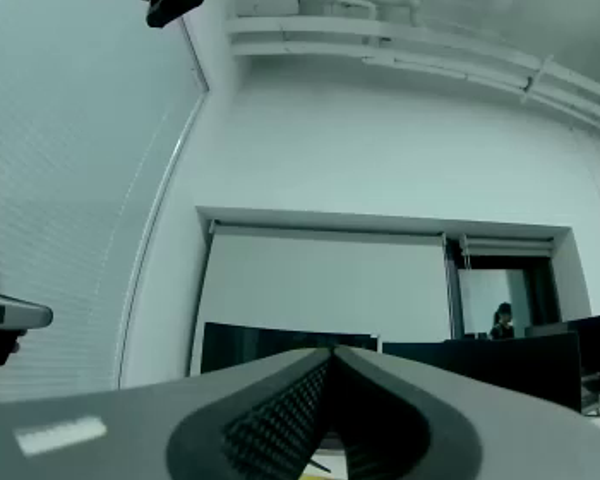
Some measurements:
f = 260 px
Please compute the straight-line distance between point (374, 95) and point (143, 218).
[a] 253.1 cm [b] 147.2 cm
[b] 147.2 cm
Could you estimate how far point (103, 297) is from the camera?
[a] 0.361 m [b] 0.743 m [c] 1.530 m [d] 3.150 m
[b] 0.743 m
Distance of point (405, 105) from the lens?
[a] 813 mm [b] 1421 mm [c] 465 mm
[b] 1421 mm
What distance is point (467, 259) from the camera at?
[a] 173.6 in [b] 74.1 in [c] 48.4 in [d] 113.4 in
[c] 48.4 in
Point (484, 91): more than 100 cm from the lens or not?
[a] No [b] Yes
[b] Yes
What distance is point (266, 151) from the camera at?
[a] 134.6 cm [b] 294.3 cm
[a] 134.6 cm
